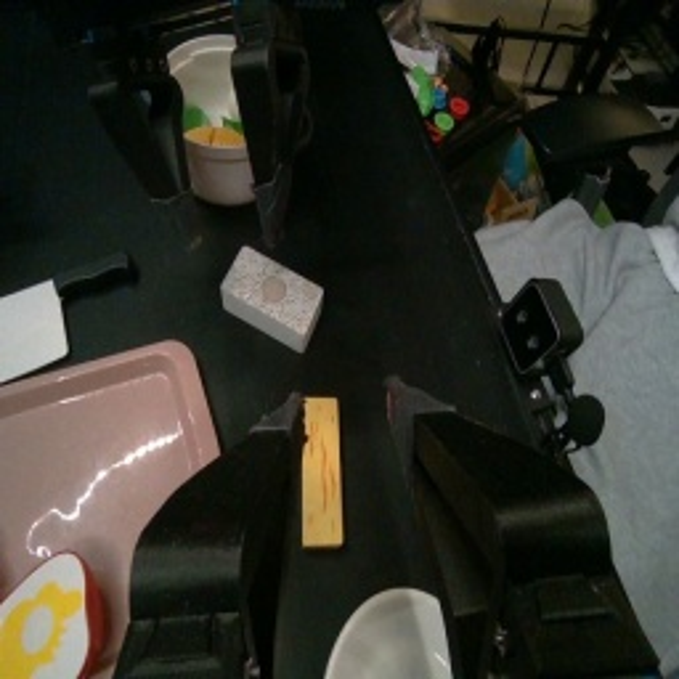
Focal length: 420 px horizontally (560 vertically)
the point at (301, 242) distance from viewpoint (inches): 16.7
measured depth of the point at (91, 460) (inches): 11.3
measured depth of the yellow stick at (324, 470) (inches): 12.3
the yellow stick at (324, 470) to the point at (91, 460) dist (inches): 6.5
